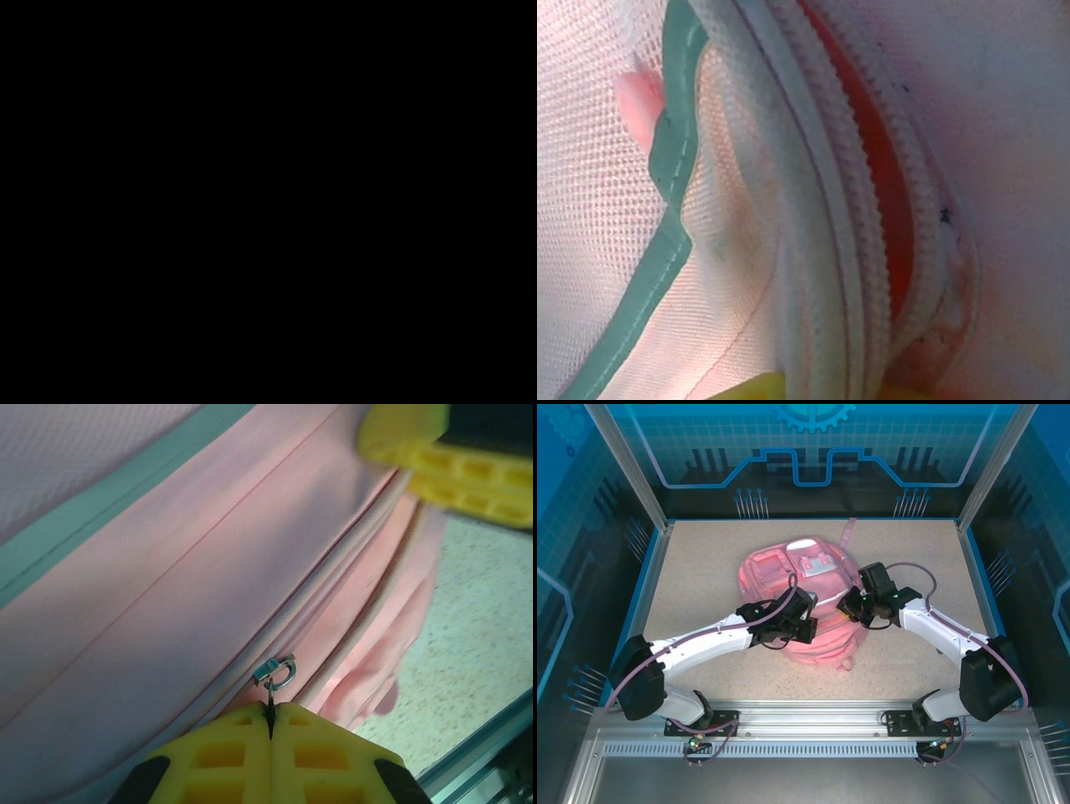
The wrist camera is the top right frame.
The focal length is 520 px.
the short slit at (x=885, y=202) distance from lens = 0.075 m
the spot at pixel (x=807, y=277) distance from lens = 0.068 m
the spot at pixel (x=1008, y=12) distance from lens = 0.068 m
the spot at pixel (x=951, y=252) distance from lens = 0.078 m
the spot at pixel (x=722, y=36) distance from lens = 0.067 m
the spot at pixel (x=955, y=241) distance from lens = 0.078 m
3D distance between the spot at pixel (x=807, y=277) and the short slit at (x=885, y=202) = 0.017 m
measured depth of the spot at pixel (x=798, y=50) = 0.068 m
